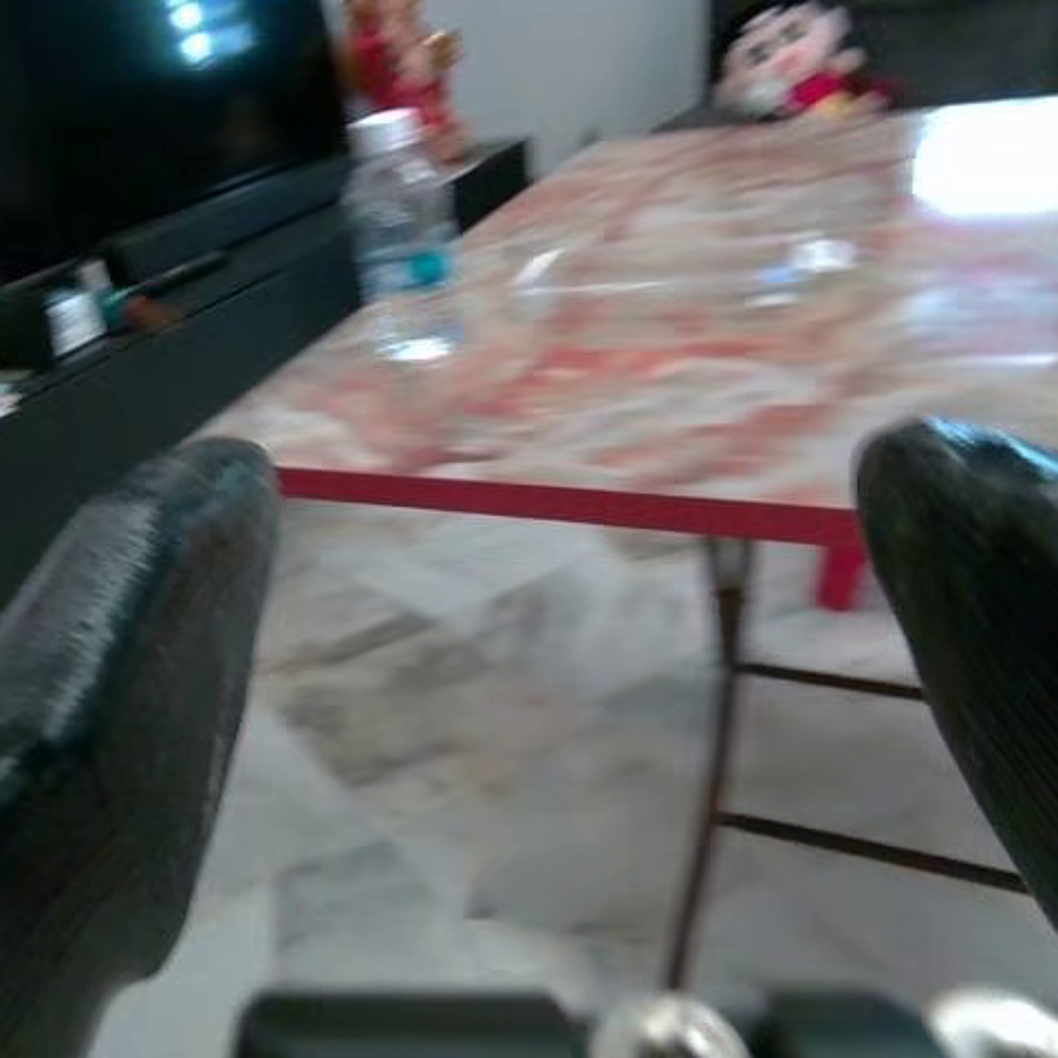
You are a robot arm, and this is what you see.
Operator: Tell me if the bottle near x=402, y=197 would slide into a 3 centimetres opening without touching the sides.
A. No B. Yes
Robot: A
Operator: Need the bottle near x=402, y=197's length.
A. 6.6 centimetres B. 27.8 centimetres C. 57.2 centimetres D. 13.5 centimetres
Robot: D
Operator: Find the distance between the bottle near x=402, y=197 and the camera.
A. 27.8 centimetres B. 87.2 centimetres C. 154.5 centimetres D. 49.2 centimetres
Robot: D
